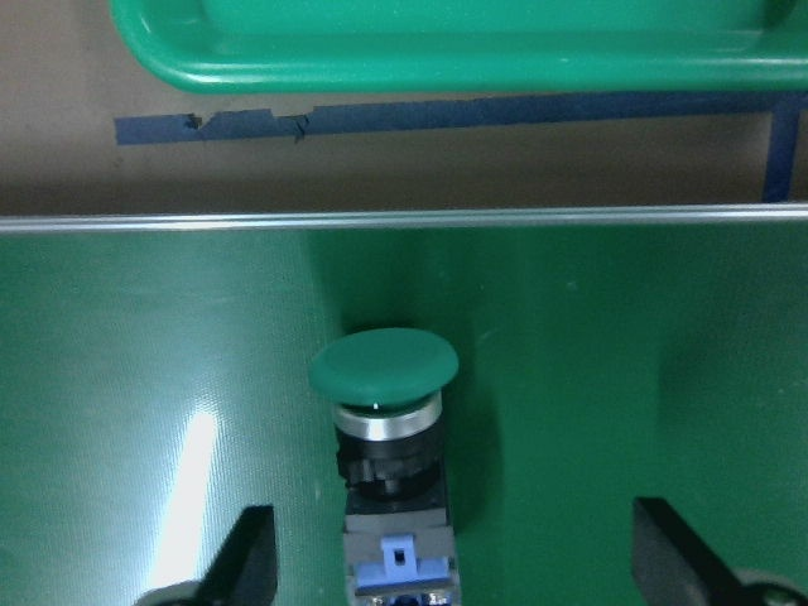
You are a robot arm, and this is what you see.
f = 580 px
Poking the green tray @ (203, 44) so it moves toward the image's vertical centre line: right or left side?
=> Left.
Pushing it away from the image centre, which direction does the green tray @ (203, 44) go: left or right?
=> Left.
